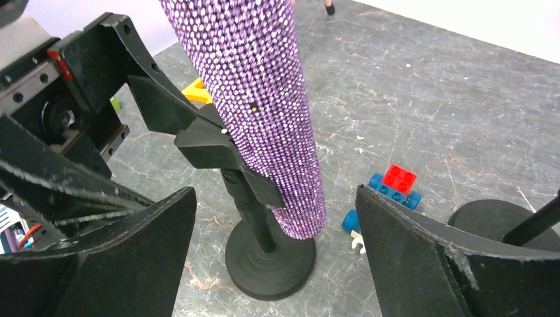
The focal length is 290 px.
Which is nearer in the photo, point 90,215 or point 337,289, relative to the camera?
point 90,215

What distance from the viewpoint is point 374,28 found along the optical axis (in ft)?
2.007

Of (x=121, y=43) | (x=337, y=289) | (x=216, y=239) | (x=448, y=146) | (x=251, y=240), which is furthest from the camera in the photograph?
(x=448, y=146)

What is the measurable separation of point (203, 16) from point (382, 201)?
96 mm

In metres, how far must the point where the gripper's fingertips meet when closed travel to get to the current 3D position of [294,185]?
0.018

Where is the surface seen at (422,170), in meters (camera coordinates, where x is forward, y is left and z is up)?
(0.393, -0.199, -0.016)

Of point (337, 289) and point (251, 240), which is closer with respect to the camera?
point (337, 289)

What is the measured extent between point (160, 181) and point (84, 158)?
0.788 ft

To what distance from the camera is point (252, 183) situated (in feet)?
0.546

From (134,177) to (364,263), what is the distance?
1.169 feet

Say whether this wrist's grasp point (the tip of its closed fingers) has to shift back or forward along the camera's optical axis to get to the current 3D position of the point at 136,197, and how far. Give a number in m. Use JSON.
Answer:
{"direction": "forward", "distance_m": 0.029}

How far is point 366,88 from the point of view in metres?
0.504

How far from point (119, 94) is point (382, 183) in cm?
53.2

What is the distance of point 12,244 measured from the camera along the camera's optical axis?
397mm

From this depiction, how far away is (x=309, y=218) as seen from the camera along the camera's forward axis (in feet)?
0.634

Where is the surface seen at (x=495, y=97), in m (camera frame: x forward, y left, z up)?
(0.457, -0.350, 0.100)

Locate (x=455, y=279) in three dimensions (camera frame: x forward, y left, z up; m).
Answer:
(0.067, -0.042, -0.028)

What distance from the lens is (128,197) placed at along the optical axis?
175 millimetres

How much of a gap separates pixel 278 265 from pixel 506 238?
0.248 m

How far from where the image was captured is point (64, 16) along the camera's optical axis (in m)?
0.561

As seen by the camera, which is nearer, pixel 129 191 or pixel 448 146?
pixel 129 191

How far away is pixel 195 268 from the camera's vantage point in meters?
0.348

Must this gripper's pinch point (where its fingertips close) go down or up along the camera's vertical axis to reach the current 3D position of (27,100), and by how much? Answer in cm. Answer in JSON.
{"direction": "up", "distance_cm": 5.1}

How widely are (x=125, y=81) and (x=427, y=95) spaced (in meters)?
0.450

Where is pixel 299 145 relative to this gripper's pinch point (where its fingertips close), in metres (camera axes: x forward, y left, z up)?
(-0.003, -0.012, 0.024)

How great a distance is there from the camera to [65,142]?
0.634 feet

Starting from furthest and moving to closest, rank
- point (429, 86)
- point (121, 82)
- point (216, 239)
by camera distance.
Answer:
point (429, 86) > point (216, 239) > point (121, 82)
